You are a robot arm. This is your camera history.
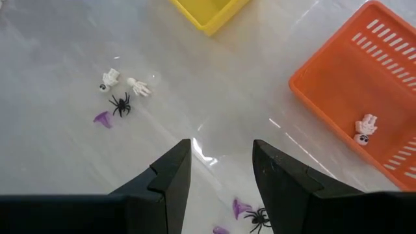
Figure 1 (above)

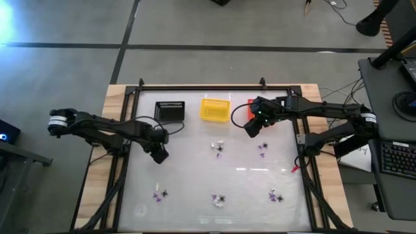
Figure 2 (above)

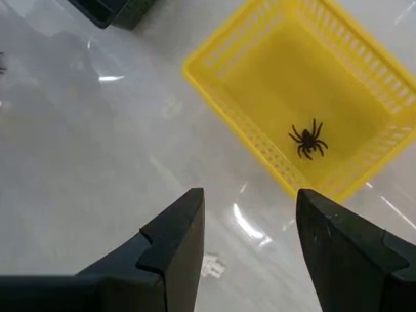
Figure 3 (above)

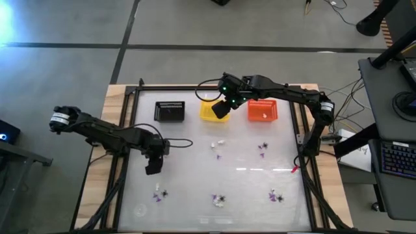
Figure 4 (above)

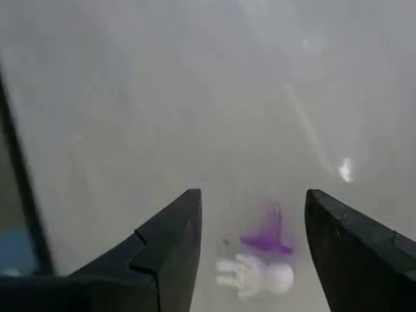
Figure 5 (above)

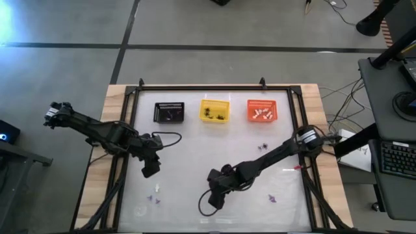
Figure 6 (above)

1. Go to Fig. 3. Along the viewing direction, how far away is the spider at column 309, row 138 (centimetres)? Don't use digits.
twenty-eight centimetres
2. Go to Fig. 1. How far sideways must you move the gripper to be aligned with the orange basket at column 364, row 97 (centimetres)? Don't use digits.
right by seventeen centimetres
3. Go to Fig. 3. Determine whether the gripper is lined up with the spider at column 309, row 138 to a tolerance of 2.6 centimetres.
no
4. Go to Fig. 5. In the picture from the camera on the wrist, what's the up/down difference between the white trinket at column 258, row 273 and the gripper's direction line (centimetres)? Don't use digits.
down by four centimetres
